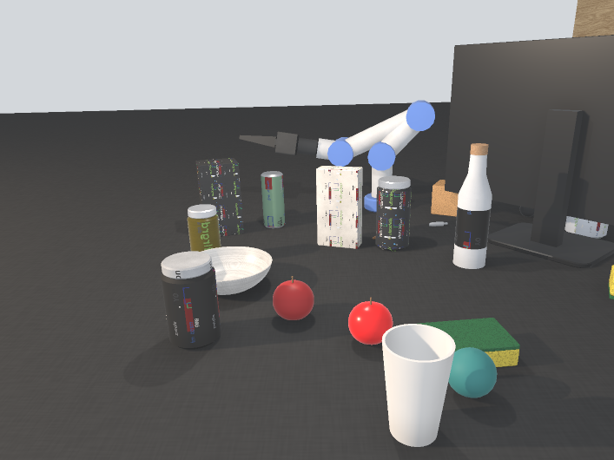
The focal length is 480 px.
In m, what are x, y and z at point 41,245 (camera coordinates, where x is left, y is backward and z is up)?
(0.615, -1.106, -0.035)

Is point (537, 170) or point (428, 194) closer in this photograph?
point (537, 170)

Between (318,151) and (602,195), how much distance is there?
690mm

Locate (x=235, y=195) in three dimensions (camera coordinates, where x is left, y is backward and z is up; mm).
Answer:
(166, -1109, 79)

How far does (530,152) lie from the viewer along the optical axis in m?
1.00

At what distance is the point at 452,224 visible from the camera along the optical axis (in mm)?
1166

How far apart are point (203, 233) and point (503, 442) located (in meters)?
0.63

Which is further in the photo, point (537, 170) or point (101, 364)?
point (537, 170)

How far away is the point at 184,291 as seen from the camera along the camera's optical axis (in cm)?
63.2

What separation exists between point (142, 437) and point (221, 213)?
66.0 centimetres

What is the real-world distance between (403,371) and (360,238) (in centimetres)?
60.7

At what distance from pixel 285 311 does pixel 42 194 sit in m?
1.24

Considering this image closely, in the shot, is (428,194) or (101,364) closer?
(101,364)

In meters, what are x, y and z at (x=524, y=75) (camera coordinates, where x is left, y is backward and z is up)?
(-0.444, -0.977, 0.317)

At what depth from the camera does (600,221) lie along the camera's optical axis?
920 millimetres

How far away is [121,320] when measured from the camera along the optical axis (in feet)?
2.47

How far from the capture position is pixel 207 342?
2.189 feet

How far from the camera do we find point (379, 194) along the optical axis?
98.0cm

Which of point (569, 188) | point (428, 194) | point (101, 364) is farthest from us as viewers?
point (428, 194)

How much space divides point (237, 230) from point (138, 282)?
0.30 m

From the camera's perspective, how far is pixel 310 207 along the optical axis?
1.35m

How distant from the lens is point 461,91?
1098 millimetres

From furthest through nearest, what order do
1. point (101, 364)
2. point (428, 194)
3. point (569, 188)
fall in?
point (428, 194), point (569, 188), point (101, 364)
